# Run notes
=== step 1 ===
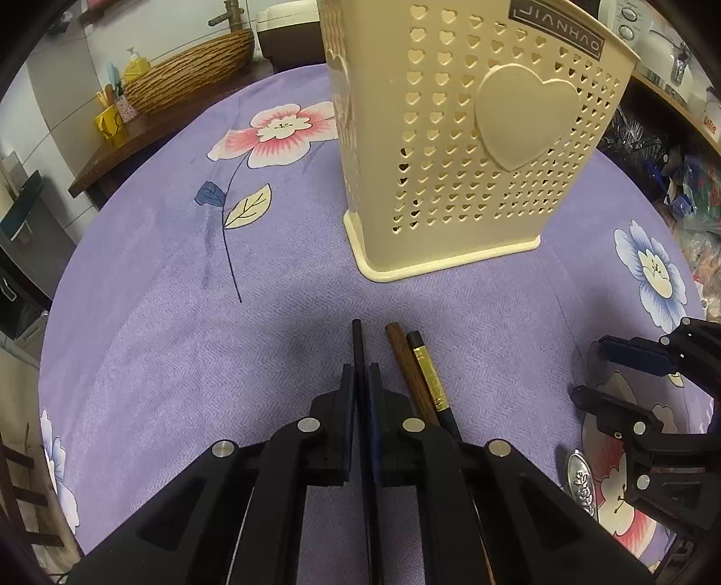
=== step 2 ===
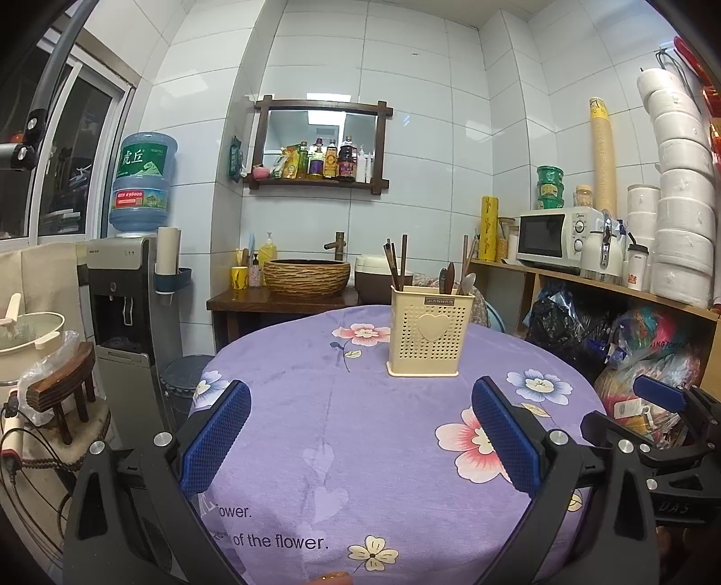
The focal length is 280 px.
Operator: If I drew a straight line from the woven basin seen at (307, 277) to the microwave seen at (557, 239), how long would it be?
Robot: Around 103.9 cm, point to point.
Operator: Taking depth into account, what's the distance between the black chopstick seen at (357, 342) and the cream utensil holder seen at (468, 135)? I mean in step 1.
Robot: The distance is about 10.3 cm.
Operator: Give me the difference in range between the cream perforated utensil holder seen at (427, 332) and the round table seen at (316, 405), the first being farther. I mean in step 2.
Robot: Close to 9.2 cm.
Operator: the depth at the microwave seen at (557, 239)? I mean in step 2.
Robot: Estimated at 91.7 cm.
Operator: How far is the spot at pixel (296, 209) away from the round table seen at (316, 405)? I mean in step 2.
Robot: Just about 123.6 cm.
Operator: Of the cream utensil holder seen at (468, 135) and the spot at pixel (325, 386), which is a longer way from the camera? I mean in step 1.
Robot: Probably the spot at pixel (325, 386).
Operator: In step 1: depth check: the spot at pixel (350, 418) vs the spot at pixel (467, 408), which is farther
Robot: The more distant is the spot at pixel (467, 408).
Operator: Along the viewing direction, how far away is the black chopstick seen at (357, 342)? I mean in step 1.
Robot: Roughly 13.3 cm from the viewpoint.
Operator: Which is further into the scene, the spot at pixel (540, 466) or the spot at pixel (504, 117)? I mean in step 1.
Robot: That would be the spot at pixel (540, 466).
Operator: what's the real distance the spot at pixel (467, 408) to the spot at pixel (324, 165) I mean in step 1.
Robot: roughly 20.6 cm
